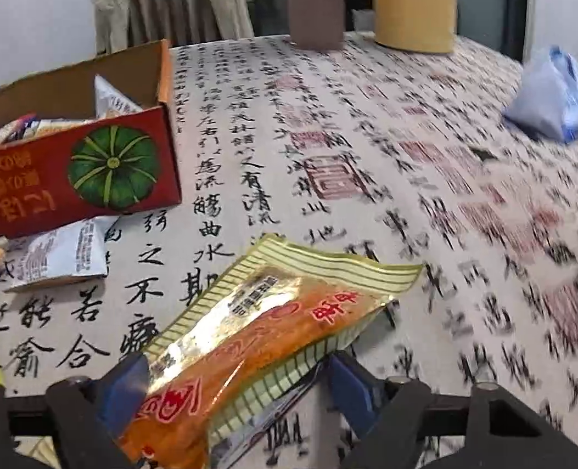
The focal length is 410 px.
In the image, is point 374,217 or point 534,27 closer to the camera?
point 374,217

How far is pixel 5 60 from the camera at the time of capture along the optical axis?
1.273 meters

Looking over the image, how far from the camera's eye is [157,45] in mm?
384

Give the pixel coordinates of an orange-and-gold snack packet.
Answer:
[265,329]

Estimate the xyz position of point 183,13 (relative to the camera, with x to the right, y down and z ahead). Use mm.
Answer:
(-341, -776, 1239)

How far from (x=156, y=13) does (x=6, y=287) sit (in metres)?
1.331

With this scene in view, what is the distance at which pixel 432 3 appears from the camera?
0.537 metres

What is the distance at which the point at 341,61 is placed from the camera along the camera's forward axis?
1.723 feet

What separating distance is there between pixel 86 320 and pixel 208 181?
13.5 centimetres

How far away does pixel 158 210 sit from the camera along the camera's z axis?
0.841ft

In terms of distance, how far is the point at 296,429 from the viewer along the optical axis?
142mm

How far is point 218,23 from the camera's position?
125.8 centimetres

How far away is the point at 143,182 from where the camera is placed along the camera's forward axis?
24.1 centimetres

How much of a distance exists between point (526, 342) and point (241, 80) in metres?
0.416

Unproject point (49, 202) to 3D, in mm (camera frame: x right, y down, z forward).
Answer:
(-152, -23, 228)

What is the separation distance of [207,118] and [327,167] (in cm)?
14.9

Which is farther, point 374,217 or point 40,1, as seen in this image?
point 40,1

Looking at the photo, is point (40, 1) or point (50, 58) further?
point (50, 58)
